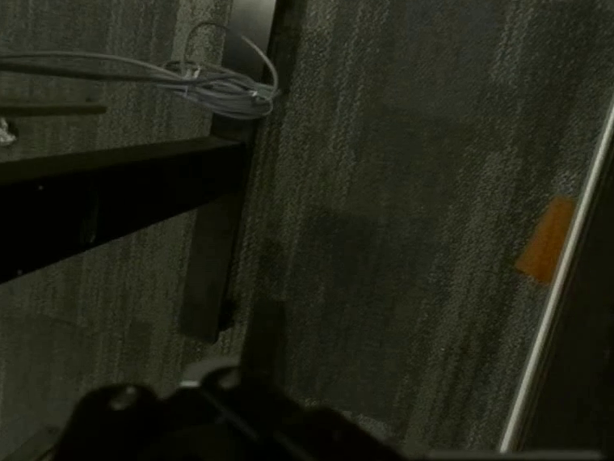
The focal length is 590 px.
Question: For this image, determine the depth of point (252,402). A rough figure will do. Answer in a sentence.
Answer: I'd estimate 11 cm.

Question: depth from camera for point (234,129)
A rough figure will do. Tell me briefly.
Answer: 93 cm or so.

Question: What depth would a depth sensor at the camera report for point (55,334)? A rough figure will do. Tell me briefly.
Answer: Somewhere near 118 cm.

